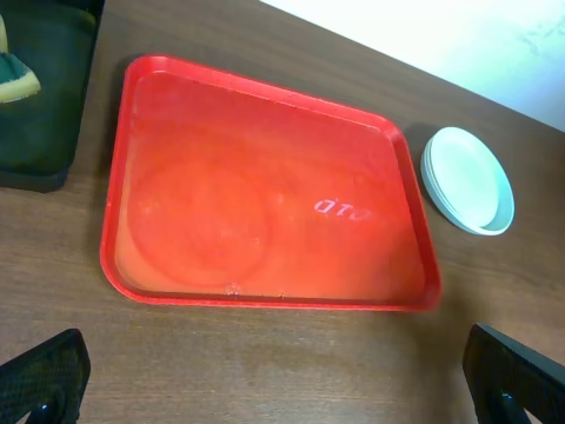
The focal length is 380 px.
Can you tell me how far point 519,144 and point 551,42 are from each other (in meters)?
0.194

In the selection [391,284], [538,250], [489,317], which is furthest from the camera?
[538,250]

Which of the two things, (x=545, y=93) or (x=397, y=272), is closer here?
(x=397, y=272)

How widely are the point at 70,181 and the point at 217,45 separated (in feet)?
0.941

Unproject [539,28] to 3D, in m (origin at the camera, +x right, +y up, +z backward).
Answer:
(0.456, 0.325, -0.677)

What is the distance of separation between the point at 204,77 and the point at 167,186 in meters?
0.168

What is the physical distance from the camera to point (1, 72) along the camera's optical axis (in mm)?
351

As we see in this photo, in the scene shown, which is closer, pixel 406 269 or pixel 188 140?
pixel 188 140

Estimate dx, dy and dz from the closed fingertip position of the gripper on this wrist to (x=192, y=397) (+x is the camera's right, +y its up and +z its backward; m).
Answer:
(-0.076, -0.127, -0.234)

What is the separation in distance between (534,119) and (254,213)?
0.787 metres

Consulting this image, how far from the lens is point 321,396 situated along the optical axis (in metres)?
0.380

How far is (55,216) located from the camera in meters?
0.344

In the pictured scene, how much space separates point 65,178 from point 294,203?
0.247 meters

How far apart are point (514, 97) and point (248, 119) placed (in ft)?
2.126

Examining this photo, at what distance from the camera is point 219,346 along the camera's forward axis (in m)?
0.358

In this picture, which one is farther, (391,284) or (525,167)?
(525,167)

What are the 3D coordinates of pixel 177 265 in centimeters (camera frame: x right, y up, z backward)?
(-10.3, -5.2, -37.3)

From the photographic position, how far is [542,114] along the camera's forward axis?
2.864 ft

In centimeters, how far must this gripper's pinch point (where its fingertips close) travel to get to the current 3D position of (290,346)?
31.1

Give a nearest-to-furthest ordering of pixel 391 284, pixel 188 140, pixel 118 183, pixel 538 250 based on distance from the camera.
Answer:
pixel 118 183 < pixel 188 140 < pixel 391 284 < pixel 538 250

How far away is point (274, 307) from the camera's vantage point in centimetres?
38.8

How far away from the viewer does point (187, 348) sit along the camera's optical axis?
34.5cm

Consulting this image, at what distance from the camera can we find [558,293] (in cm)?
62.8

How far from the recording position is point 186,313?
35.8 centimetres

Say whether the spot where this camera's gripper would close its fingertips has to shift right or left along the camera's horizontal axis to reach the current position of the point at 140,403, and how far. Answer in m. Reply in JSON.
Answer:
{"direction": "left", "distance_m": 0.115}

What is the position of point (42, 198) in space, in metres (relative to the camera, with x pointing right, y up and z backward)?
(-0.220, 0.012, -0.346)

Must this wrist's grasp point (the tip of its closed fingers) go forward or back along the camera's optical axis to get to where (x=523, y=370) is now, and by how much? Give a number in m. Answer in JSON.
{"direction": "back", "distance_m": 0.021}
